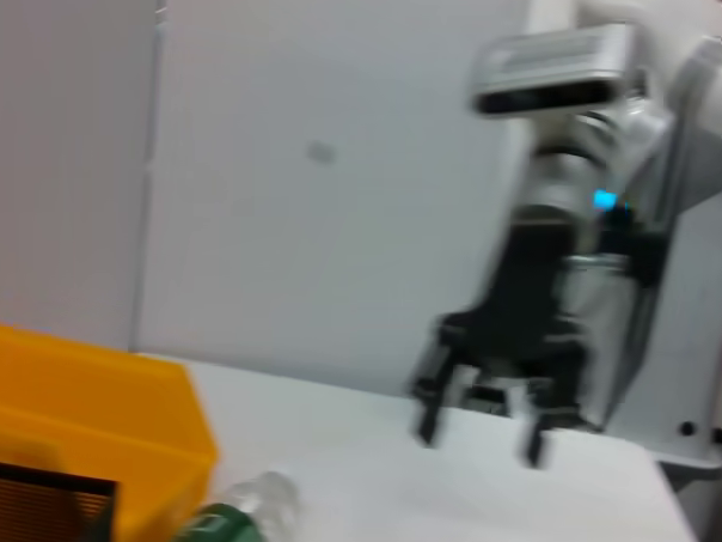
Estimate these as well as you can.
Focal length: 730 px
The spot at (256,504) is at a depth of 47.0 centimetres.
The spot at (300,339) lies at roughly 88.5 centimetres from the camera.
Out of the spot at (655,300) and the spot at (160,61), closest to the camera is the spot at (160,61).
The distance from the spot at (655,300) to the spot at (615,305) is 12.7 centimetres.
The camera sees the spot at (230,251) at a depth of 87.1 centimetres.
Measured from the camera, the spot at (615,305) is 206.4 centimetres away.
